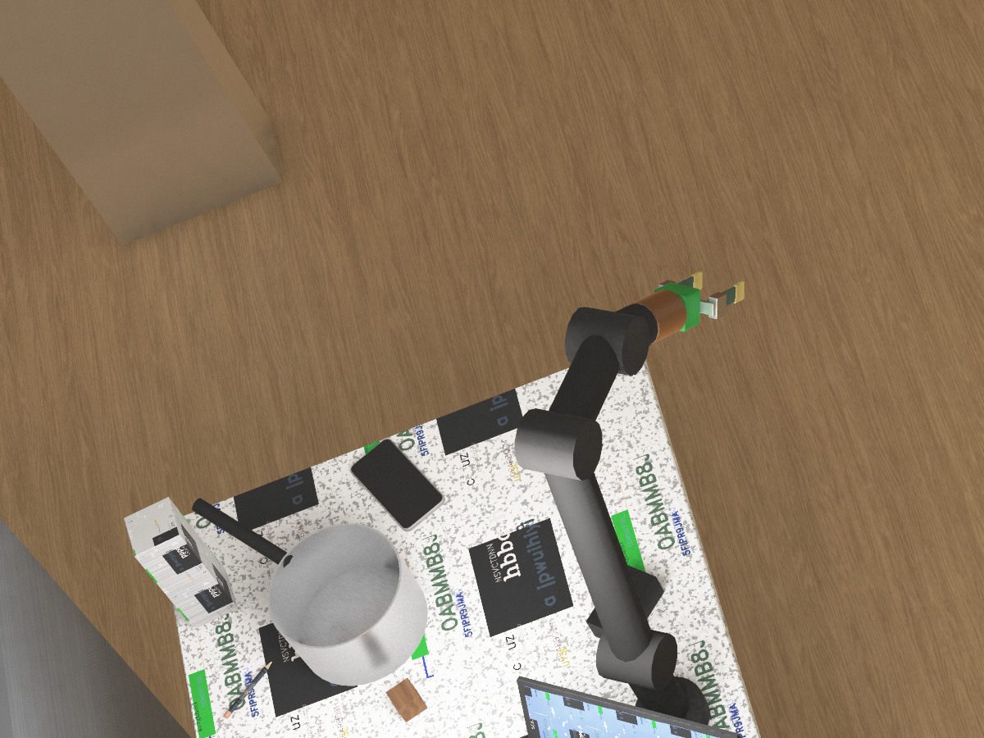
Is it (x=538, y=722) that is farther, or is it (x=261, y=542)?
(x=261, y=542)

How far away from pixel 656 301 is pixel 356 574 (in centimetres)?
77.1

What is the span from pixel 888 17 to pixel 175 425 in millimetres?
1459

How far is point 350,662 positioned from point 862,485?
1.09m

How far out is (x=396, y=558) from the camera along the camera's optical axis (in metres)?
4.51

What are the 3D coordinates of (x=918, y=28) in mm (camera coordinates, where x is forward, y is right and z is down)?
(5629, 752, -600)

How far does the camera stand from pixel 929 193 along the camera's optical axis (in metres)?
5.42

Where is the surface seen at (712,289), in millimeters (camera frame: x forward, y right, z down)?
(5459, 376, -137)

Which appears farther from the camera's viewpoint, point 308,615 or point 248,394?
point 248,394

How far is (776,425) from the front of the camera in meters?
5.26

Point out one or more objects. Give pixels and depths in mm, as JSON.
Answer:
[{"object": "box", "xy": [180, 562], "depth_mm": 4505}, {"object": "pencil", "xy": [247, 690], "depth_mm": 4527}]

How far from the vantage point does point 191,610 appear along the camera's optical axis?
4.59m

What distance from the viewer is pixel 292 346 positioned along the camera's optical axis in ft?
18.70

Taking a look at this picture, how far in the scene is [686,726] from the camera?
13.257 feet

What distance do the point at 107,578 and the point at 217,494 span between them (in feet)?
0.78

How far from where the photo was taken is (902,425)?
517.7 centimetres

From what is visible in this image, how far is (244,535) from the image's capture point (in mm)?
4529
